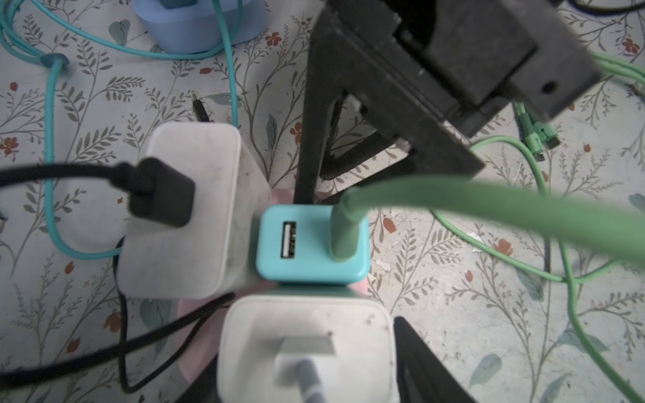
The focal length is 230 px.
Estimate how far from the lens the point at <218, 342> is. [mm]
I'd say 137 millimetres.
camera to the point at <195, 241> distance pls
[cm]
Depth: 7.1 centimetres.
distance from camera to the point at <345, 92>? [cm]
Depth: 7.4 centimetres.
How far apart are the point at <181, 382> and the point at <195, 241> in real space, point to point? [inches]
4.5 inches
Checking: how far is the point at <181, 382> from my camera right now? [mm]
Around 133 millimetres.
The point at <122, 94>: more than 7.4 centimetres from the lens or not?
Yes
